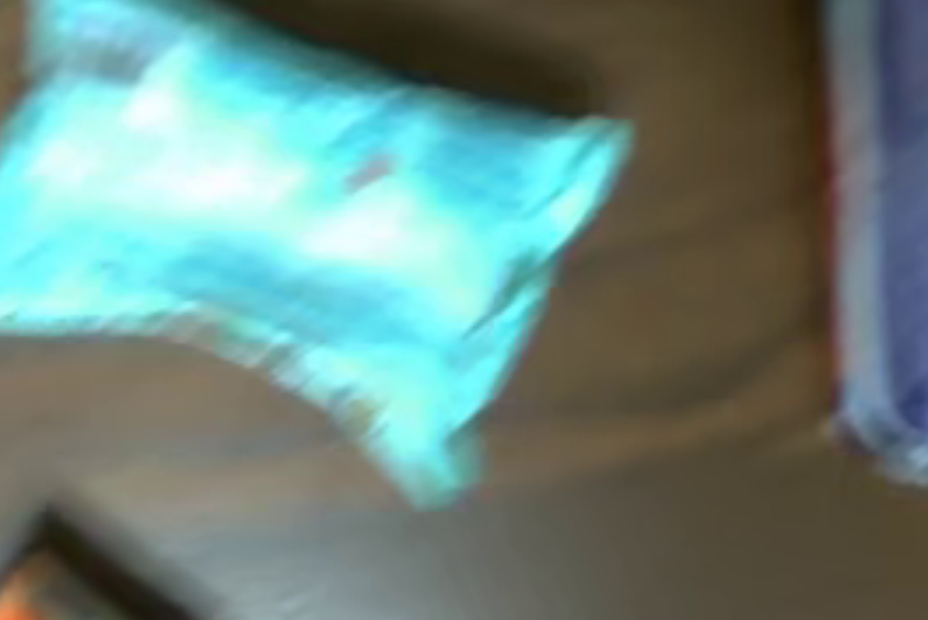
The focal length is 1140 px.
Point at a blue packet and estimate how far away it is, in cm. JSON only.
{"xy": [253, 201], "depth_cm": 22.1}
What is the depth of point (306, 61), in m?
0.227
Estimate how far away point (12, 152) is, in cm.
22.5
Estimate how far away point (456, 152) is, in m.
0.223
